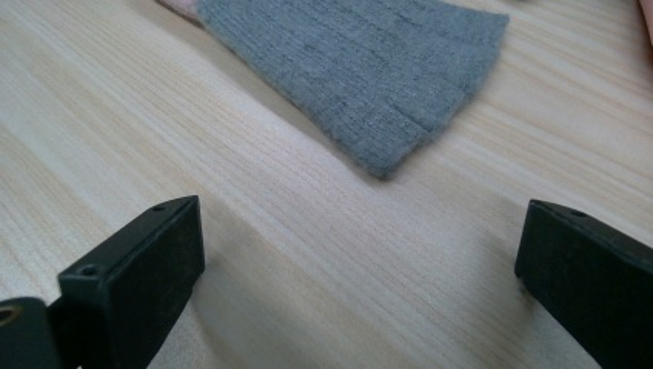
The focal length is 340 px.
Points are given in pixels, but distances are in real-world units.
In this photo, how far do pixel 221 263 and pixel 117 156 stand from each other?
0.183 ft

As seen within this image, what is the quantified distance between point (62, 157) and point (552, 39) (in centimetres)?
19.8

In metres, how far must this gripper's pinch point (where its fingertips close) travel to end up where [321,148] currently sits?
0.022

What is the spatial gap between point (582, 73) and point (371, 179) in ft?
0.328

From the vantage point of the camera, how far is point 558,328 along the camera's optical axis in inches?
3.55

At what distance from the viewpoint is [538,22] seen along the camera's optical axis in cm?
14.7

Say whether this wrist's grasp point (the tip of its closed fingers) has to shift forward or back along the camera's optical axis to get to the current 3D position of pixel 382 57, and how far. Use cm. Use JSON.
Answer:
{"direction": "forward", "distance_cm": 2.3}

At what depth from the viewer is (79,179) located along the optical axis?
0.111 m

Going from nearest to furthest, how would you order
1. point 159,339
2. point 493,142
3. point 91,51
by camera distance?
point 159,339
point 493,142
point 91,51

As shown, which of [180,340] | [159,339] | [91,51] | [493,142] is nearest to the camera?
[159,339]

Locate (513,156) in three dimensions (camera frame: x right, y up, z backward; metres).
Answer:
(0.065, 0.010, -0.115)

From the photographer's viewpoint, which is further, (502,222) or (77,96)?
(77,96)

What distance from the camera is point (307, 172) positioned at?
11.2 cm

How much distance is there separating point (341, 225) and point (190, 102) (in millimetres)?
75

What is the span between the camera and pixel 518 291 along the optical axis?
95 millimetres

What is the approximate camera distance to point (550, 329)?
0.296 feet

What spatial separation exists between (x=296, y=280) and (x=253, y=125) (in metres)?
0.058

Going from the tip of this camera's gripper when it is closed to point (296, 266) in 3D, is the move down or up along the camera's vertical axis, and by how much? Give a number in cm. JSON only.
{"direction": "down", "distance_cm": 1.8}

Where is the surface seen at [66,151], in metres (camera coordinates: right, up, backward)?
(-0.091, 0.012, -0.116)

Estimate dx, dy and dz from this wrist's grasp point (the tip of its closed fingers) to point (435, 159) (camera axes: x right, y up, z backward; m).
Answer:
(0.029, 0.015, -0.002)

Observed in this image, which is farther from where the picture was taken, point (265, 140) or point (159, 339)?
point (265, 140)

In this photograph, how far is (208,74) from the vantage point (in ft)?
0.436

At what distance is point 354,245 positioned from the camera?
0.101 meters

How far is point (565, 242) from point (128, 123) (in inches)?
5.42

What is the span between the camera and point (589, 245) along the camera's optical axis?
6.4 centimetres

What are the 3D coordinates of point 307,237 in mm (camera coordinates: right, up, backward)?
(-6, -16, -102)

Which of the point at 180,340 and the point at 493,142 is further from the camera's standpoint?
the point at 493,142
